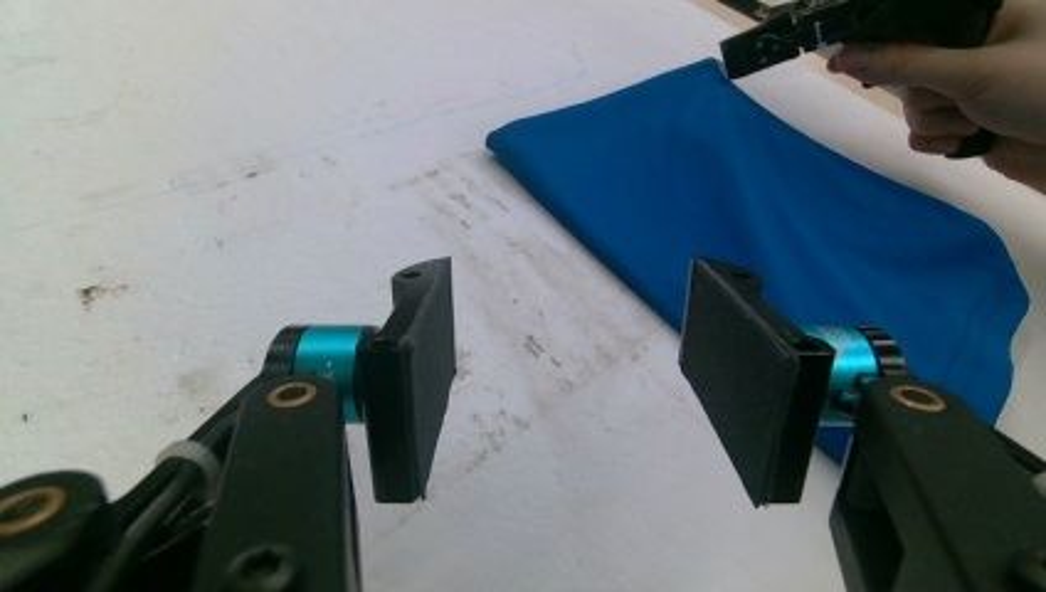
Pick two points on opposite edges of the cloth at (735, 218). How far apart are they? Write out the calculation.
Physical size: about 24.0 cm
Opposite edges: (557, 112), (1011, 382)
Size in pixels = sqrt((1011 - 557)^2 + (382 - 112)^2) = 528 px
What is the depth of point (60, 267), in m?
0.177
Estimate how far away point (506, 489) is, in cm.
15.7
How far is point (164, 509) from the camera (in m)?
0.061
